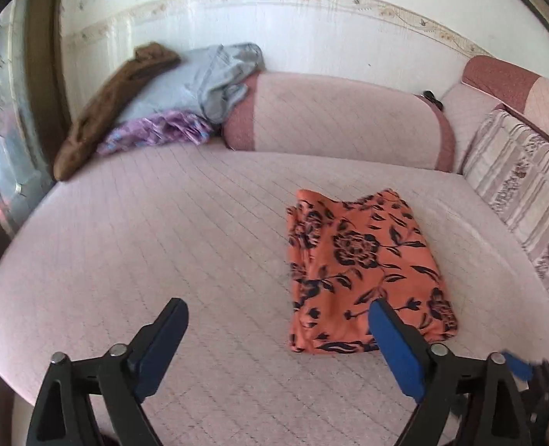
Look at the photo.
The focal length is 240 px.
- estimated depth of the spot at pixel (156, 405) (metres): 0.182
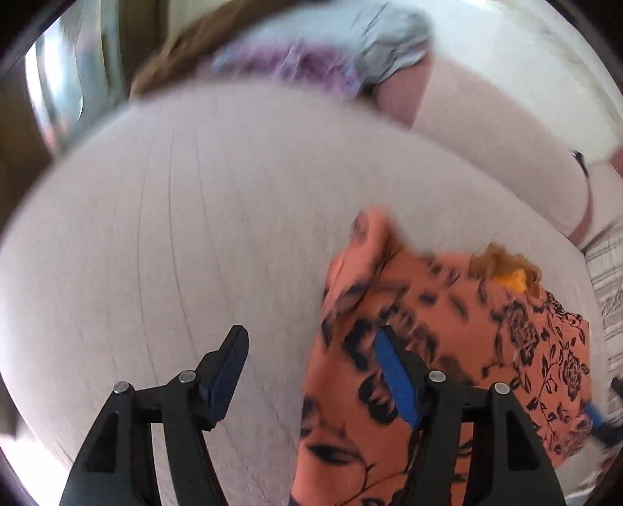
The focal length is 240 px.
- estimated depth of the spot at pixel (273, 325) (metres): 0.179
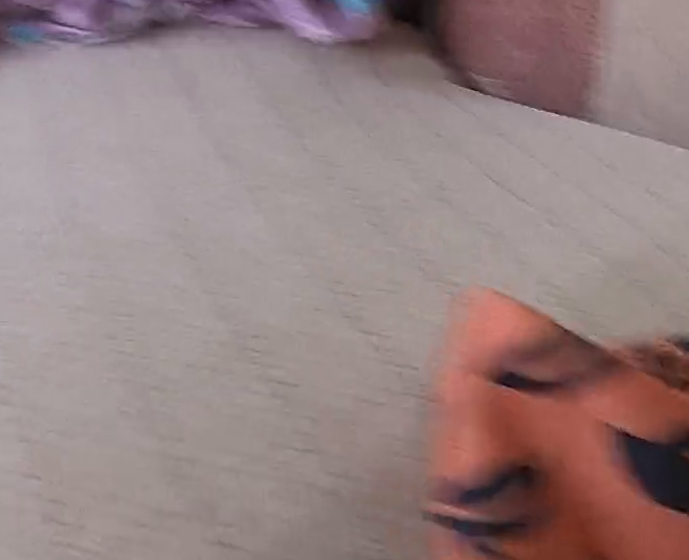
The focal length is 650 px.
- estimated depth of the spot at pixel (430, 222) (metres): 0.251
